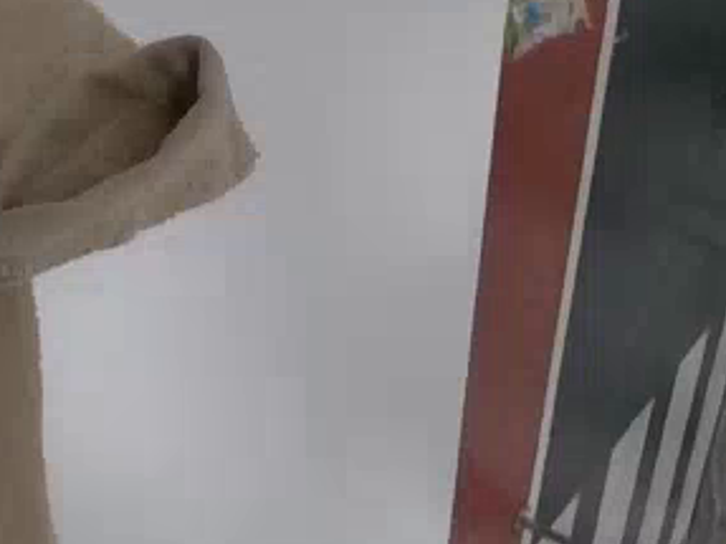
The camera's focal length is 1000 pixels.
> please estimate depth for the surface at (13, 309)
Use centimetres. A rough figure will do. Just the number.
37
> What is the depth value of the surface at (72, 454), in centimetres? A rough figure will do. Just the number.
43
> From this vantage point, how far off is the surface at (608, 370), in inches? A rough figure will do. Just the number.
171
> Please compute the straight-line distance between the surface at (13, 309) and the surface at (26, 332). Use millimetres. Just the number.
13
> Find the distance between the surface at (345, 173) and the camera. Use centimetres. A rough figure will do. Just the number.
54
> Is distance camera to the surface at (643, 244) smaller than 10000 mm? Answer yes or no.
yes
